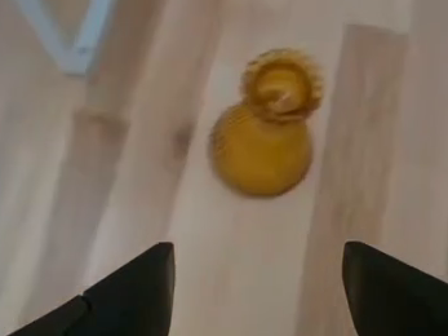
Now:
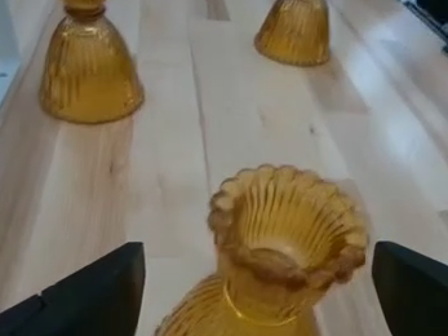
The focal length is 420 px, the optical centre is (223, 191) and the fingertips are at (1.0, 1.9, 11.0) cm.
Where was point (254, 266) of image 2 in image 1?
[263, 105]
